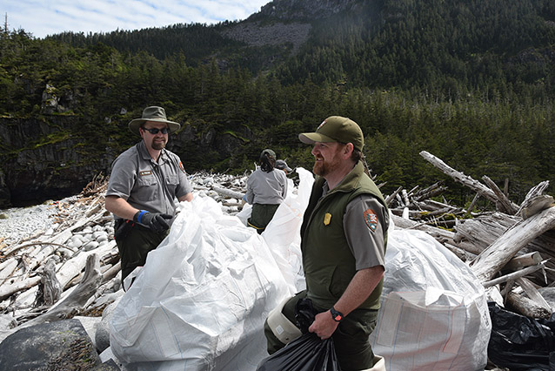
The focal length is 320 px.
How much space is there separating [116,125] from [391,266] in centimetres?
4405

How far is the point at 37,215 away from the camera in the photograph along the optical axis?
42.7 feet

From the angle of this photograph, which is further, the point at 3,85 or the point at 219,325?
the point at 3,85

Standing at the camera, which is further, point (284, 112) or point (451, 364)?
point (284, 112)

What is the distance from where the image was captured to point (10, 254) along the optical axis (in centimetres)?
533

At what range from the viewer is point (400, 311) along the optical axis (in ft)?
6.80

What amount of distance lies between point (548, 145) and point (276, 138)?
26329 mm

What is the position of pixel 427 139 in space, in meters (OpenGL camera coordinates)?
(11.28, 3.43, -24.20)

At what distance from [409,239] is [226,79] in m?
47.1

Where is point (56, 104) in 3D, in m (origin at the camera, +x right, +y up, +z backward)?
(-27.69, 10.17, -40.25)

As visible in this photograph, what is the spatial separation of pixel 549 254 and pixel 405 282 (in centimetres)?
245

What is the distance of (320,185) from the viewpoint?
179 centimetres

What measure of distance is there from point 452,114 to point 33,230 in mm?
52851

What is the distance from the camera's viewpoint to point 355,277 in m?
1.39

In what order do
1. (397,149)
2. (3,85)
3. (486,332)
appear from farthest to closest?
(3,85)
(397,149)
(486,332)

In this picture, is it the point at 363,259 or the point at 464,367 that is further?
the point at 464,367

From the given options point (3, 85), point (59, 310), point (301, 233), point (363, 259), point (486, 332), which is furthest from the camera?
point (3, 85)

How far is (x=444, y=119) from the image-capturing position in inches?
1698

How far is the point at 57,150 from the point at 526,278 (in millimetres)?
43813

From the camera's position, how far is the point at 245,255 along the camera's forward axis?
2.30 metres

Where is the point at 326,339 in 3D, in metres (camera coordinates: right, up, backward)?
(0.22, -0.69, -1.45)

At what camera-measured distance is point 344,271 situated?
1.49m

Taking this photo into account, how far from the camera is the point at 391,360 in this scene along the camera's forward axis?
2.08m
